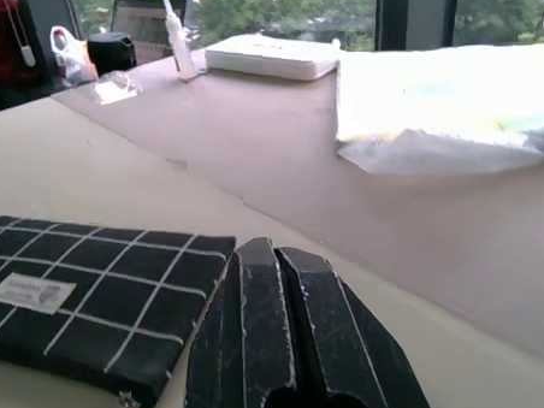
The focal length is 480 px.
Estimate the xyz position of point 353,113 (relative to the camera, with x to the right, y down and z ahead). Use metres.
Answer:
(0.073, -0.081, 0.436)

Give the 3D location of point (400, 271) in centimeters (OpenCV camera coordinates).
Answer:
(7.2, 3.8, 27.4)

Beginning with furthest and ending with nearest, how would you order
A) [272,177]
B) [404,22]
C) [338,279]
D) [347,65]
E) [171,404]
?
[404,22] > [347,65] > [272,177] > [171,404] > [338,279]

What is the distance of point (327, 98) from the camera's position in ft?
1.737

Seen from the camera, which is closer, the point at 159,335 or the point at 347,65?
the point at 159,335

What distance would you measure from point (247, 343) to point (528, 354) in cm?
20.0

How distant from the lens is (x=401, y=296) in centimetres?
25.6

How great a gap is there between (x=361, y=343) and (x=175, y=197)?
32.1cm

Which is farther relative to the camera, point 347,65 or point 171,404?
point 347,65

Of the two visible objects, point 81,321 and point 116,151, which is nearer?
point 81,321

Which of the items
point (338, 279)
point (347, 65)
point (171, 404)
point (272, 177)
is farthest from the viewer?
point (347, 65)

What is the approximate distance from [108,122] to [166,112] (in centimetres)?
7.0

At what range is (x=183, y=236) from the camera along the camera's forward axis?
31.8 centimetres

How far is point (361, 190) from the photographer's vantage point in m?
0.357

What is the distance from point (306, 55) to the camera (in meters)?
0.602

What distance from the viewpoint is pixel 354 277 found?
272mm

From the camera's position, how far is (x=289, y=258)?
8.2cm

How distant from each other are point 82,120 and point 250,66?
227 mm

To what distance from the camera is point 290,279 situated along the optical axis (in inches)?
3.02

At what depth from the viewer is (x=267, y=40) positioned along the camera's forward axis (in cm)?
69.6

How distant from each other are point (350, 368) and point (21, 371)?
242 mm

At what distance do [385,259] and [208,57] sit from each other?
48.1 centimetres

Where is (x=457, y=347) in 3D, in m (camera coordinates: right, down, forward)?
(0.085, 0.066, 0.224)
